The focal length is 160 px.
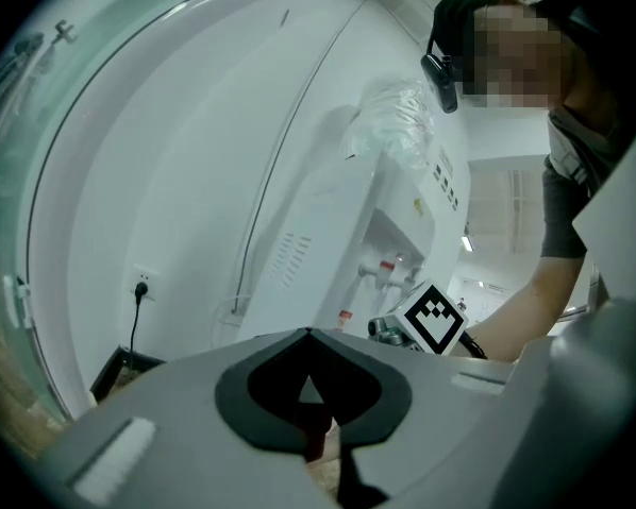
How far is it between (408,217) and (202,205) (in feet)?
1.640

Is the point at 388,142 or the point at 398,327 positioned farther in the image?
the point at 388,142

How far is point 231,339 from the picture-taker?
1.526ft

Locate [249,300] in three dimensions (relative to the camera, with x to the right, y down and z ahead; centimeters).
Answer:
(-21.3, 14.4, 46.6)

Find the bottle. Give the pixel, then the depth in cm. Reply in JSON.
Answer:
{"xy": [396, 126], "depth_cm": 31.0}

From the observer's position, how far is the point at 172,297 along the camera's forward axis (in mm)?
368

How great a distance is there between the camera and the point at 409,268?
36.7 cm

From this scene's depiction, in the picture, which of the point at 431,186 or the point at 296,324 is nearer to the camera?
the point at 296,324

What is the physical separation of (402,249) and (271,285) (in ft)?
1.009

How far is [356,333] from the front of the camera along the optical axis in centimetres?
32.3

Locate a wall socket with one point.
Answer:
(145, 276)

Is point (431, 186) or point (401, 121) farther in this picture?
point (431, 186)

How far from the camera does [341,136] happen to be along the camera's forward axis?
0.511m

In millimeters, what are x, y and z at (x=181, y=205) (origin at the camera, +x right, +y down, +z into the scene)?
(-368, -133, 342)

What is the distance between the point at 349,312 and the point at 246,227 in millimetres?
356

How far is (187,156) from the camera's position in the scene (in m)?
0.314

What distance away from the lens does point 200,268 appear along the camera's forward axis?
0.396 meters

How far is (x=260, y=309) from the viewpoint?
378 millimetres

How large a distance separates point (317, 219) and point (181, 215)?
374 millimetres
